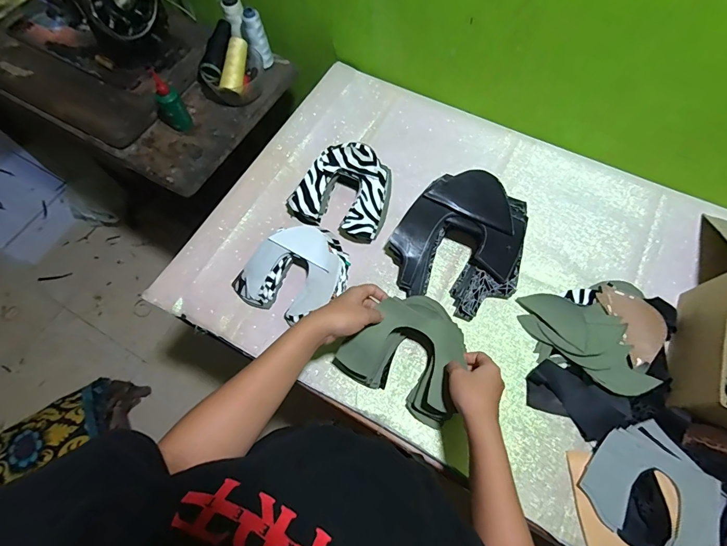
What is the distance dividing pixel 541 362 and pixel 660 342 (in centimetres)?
15.9

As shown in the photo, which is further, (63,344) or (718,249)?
(63,344)

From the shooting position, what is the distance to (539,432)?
0.534 m

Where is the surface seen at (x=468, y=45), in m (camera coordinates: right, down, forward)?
(0.178, -0.384, 0.644)

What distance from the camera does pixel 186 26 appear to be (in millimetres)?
923

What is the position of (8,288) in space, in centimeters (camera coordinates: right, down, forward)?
(-129.3, 5.6, 138.8)

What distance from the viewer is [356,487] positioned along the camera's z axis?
0.469 meters

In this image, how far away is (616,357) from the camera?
0.543 metres

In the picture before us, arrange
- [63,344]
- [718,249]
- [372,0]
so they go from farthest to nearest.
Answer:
[63,344] → [372,0] → [718,249]

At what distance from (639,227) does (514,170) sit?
228mm

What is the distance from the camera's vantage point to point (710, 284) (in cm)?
53.6

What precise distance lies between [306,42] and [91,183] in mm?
1130

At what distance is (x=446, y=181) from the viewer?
58.2 cm

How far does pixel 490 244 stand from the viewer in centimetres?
58.1

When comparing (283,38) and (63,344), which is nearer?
(283,38)

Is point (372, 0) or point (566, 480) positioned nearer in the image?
point (566, 480)

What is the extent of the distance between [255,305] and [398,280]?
0.231 m

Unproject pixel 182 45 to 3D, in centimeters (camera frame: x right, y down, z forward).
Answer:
(-39.0, -49.0, 82.4)

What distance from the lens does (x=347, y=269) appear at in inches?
24.51

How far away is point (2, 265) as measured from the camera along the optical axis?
142.3cm

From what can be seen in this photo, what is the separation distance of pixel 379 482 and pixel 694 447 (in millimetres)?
413

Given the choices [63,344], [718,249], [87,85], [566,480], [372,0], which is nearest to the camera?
[566,480]

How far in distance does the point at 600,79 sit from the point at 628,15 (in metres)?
0.091
